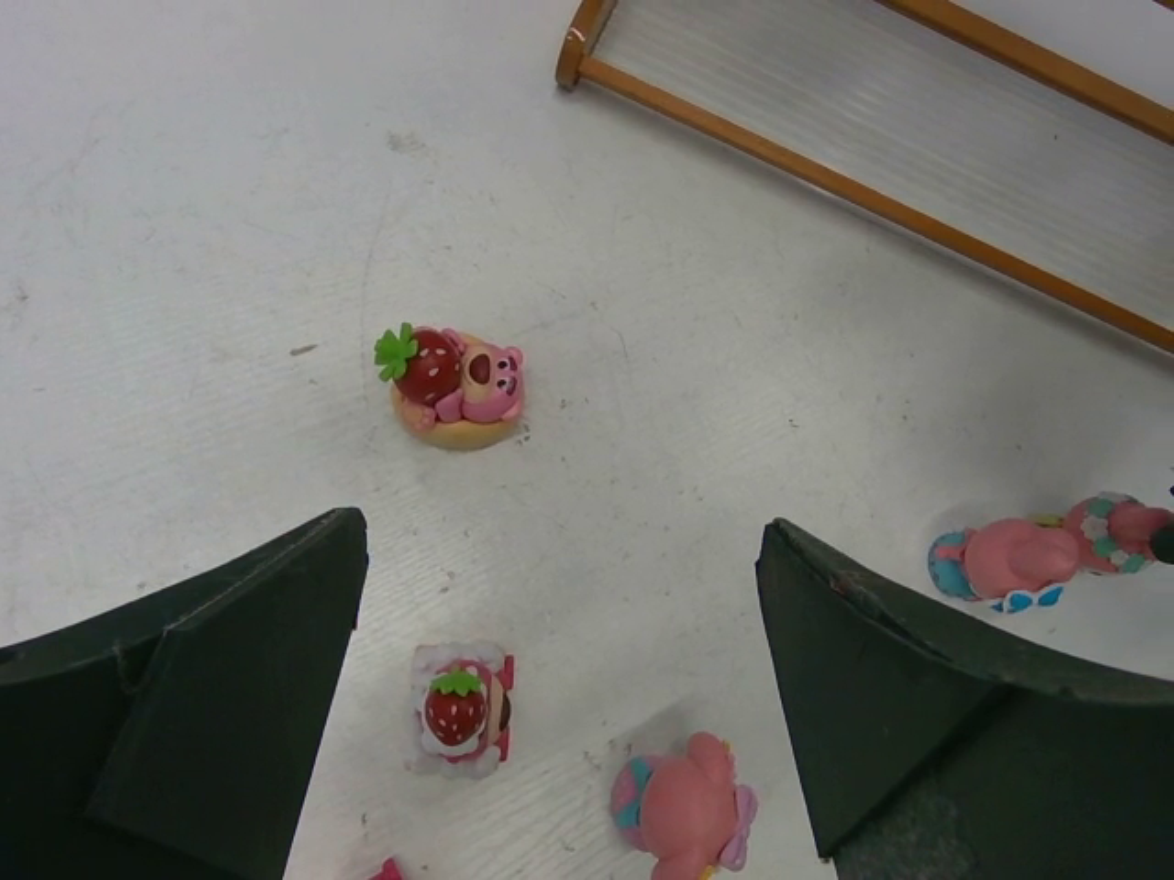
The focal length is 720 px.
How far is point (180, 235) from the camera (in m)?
0.347
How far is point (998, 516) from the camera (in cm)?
39.2
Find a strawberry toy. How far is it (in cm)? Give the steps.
Location: (417, 358)
Endpoints: (384, 335), (455, 389)
Size in the image = sqrt((455 - 384)**2 + (389 - 335)**2) = 89 px
Real size ~ 3.7 cm
Distance = focal length * real size / size in the image = 720 * 3.7 / 89 = 29.9 cm
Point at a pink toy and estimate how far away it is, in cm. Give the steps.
Location: (1114, 527)
Endpoints: (1118, 494), (1118, 572)
Size in the image = 572 - 494 = 78 px
Real size ~ 3.8 cm
Distance = focal length * real size / size in the image = 720 * 3.8 / 78 = 35.1 cm
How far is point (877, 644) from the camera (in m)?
0.090
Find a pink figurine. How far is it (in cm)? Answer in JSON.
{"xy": [683, 811], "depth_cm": 26.8}
